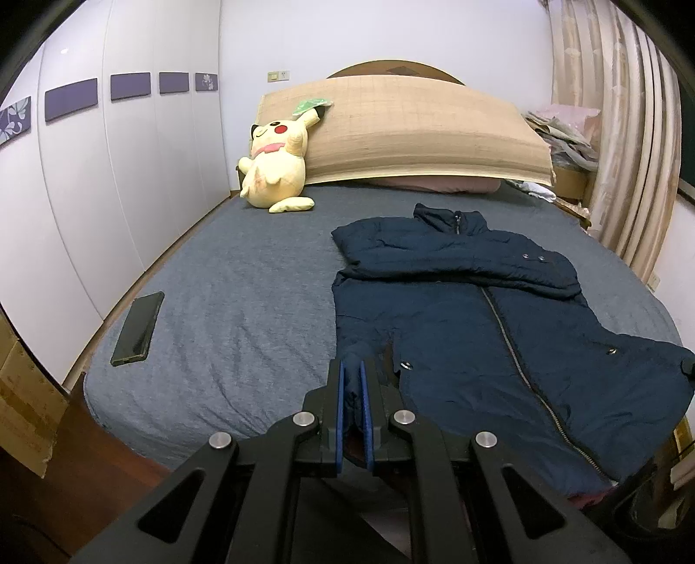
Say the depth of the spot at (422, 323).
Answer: 32.7 cm
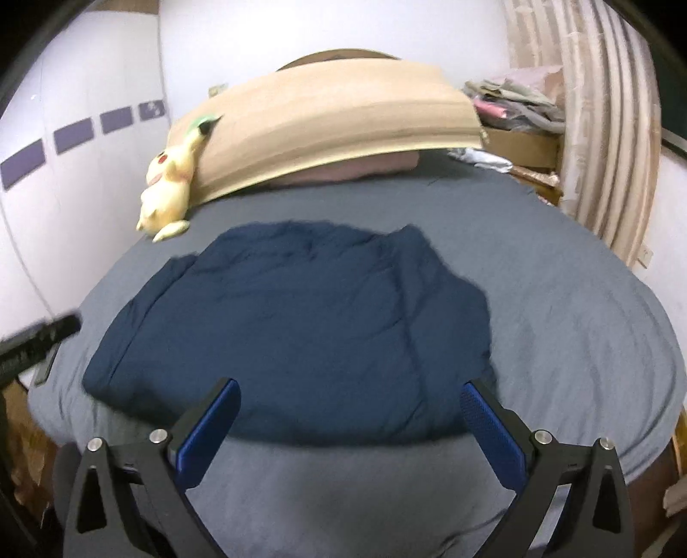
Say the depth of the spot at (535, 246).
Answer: 42.3 cm
